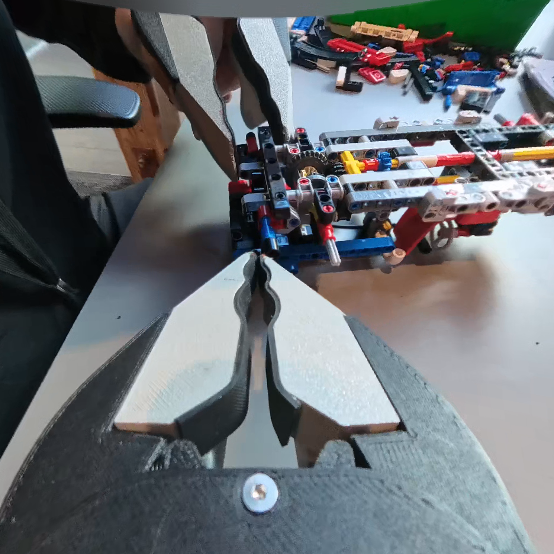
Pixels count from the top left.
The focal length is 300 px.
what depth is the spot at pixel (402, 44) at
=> 433mm.
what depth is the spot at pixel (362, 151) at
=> 195mm.
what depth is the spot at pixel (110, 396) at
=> 66mm.
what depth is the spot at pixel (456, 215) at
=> 172mm.
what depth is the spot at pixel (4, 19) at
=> 182mm.
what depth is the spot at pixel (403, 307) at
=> 206mm.
